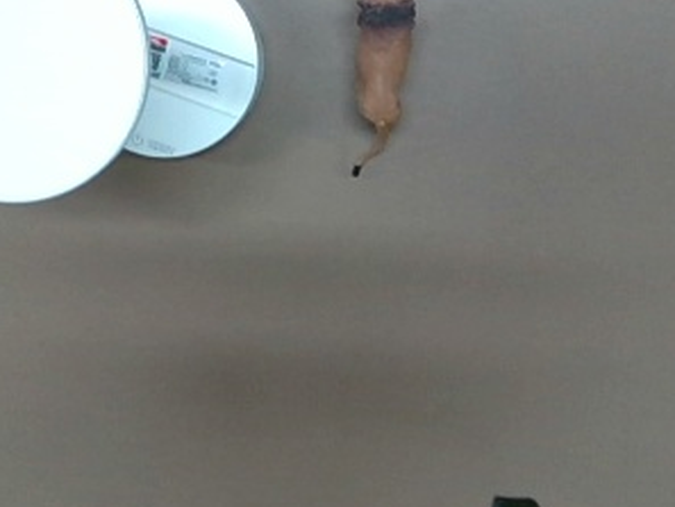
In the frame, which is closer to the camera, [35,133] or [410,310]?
[35,133]

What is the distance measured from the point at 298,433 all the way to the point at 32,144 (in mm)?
328

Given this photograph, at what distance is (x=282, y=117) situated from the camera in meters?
0.56

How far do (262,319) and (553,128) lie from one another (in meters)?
0.23

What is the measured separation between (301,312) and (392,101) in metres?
0.16

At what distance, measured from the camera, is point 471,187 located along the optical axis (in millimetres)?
573

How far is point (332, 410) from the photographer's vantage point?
0.61 metres

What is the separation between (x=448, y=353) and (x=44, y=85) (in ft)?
1.14

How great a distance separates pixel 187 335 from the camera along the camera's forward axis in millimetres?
596

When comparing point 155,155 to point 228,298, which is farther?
point 228,298

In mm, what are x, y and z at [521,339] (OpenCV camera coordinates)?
(121, 56, 596)

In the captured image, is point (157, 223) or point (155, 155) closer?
point (155, 155)

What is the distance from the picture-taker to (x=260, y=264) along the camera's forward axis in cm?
58.5

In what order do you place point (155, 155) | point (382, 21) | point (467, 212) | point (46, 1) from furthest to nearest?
point (467, 212) → point (155, 155) → point (382, 21) → point (46, 1)

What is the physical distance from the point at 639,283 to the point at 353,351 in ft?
0.63

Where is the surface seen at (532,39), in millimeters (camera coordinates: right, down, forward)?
(122, -135, 552)

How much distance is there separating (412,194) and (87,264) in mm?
221

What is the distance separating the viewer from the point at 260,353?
59.9cm

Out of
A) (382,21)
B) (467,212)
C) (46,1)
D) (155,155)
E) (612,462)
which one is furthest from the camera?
(612,462)

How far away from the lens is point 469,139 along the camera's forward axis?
0.57 meters

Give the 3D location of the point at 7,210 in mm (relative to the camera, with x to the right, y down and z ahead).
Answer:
(-221, -29, 577)

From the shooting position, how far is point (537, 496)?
0.62m

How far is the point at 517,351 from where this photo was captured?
598mm
